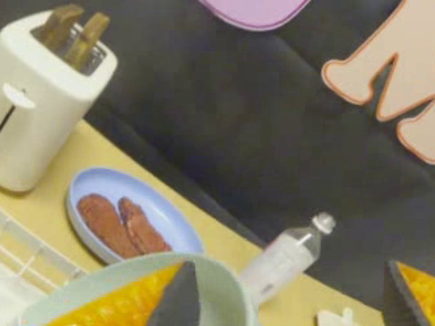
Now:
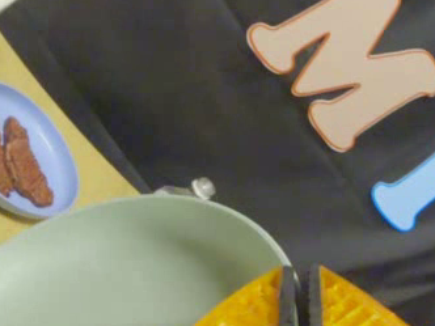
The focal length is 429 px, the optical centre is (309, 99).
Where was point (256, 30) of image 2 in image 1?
[328, 68]
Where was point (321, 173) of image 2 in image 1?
[423, 189]
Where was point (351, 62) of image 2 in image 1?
[425, 75]
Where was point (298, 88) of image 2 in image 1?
[381, 113]
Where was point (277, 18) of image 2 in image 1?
[344, 52]
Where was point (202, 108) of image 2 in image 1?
[302, 150]
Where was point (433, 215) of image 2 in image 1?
out of view
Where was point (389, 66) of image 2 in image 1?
out of view
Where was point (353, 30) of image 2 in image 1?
[418, 45]
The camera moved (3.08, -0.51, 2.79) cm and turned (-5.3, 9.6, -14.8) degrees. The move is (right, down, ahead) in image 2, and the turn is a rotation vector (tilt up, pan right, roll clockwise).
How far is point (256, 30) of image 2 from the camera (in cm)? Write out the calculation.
In image 1: (328, 68)
Lens distortion: too large to triangulate
Depth by eye ≈ 73.7 cm
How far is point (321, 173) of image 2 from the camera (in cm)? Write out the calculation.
In image 1: (423, 189)
Lens distortion: too large to triangulate
Depth by eye ≈ 83.6 cm
